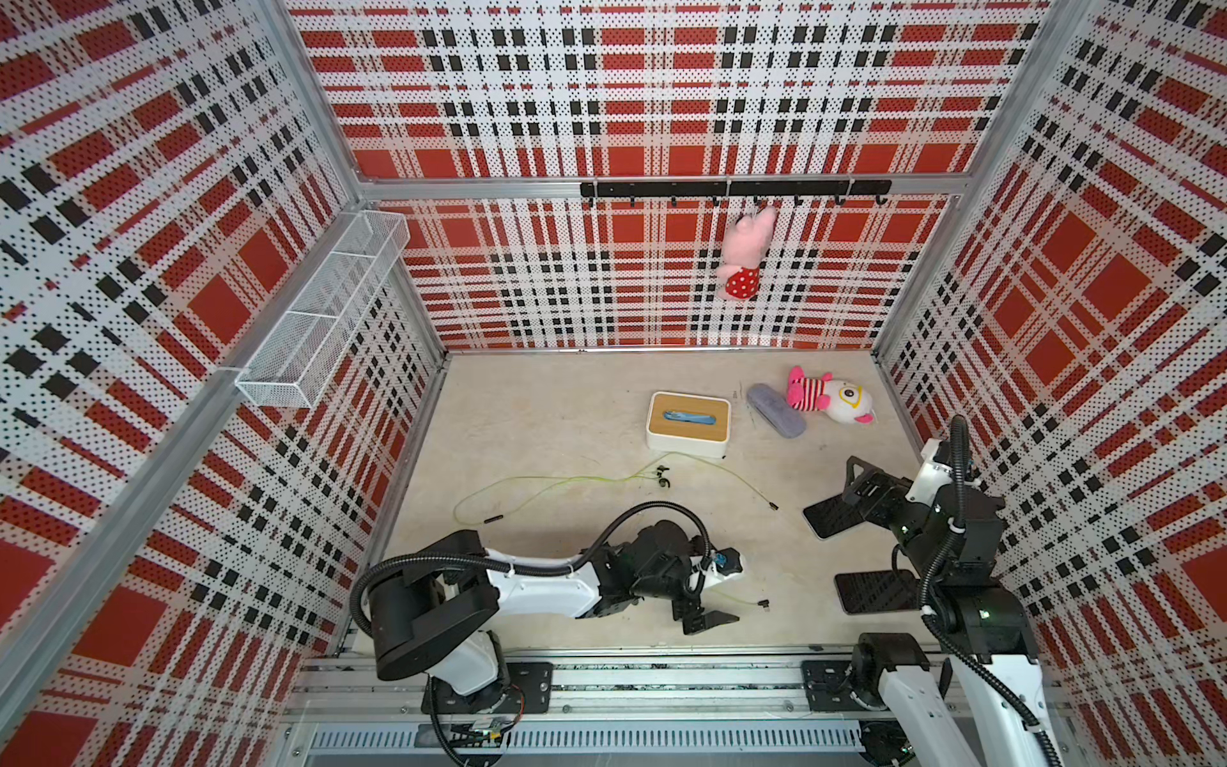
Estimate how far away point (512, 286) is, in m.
1.13
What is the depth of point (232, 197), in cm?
65.2
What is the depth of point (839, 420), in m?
1.03
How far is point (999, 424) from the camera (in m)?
0.87
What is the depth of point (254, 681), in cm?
68.0
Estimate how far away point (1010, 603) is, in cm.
48.4
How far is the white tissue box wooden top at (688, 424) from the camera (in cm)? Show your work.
Real size ~ 18.6 cm
Endpoints: (645, 417), (730, 430)
Size in the image = sqrt((730 - 645)**2 + (430 - 417)**2) = 86 px
Focal length ~ 470 px
Distance from the camera = focal length * real size / size in the image = 470 * 18.6 / 86 = 101.7 cm
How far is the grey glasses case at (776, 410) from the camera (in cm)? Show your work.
Real size ~ 17.4 cm
Endpoints: (750, 384), (802, 436)
Size in the image = sqrt((802 - 750)**2 + (436 - 384)**2) = 74 px
Distance from the camera = focal length * real size / size in the image = 470 * 17.4 / 74 = 110.5 cm
